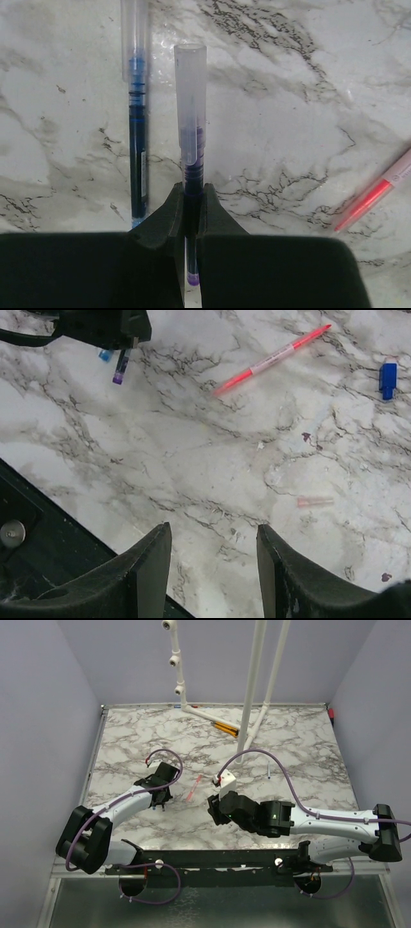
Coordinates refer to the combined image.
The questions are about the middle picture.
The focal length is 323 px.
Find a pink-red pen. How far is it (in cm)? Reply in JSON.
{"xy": [272, 359], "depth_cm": 32.6}
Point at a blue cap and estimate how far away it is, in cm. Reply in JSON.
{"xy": [388, 379], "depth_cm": 30.4}
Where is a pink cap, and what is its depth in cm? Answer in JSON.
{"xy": [315, 502], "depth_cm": 30.9}
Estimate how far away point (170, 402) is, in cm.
34.2
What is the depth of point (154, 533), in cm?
13.2
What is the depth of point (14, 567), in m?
0.341
